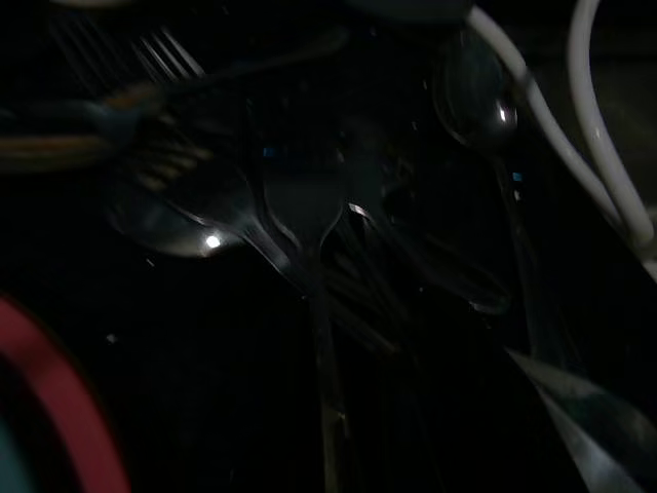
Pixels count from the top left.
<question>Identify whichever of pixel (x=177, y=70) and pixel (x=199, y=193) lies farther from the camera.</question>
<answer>pixel (x=177, y=70)</answer>
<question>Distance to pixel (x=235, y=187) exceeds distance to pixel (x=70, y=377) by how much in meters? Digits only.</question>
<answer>0.044</answer>
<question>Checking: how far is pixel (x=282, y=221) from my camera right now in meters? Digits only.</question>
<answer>0.123</answer>
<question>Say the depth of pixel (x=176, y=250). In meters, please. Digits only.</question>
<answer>0.126</answer>
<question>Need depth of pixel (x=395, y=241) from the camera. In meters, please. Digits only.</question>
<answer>0.131</answer>
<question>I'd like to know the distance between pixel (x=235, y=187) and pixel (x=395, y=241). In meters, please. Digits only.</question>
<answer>0.054</answer>
